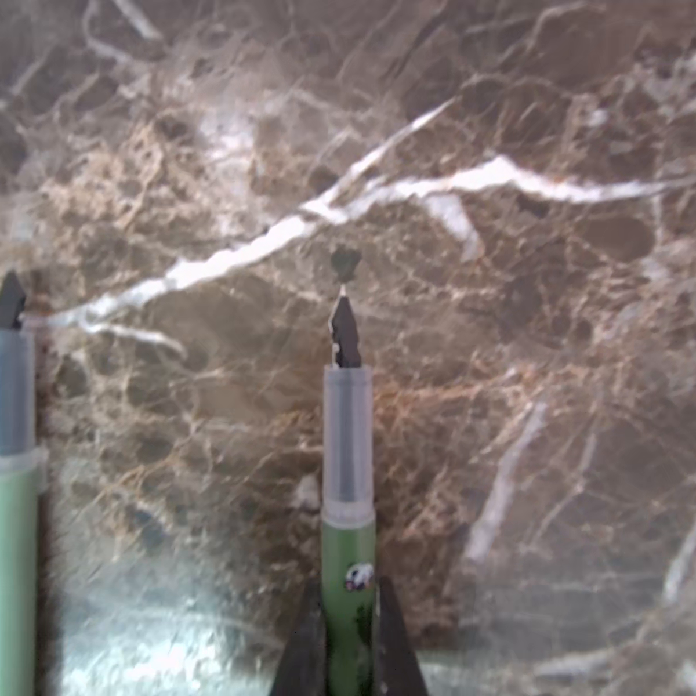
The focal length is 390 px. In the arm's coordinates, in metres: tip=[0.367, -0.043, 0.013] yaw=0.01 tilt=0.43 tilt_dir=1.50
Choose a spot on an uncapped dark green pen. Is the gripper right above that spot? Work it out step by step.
Uncapped dark green pen: pixel (348, 542)
Spot straight below the gripper: (362, 574)
Gap right in the image ~ -0.004 m
Gap up in the image ~ 0.013 m
Image right, in the arm's axes = (cos(yaw), sin(yaw)) = (cos(0.01), sin(0.01)) = (1.000, 0.010)
Image up, in the arm's axes = (-sin(yaw), cos(yaw)) = (-0.010, 1.000)
Move = gap right * image right + gap up * image up = -0.004 * (1.000, 0.010) + 0.013 * (-0.010, 1.000) = (-0.004, 0.013) m
New position = tip + move = (0.367, -0.043) + (-0.004, 0.013) = (0.363, -0.030) m
Distance to move = sqrt((-0.004)**2 + 0.013**2) = 0.014 m
Lined up (within 0.02 m)? 0.014 < 0.02, so yes
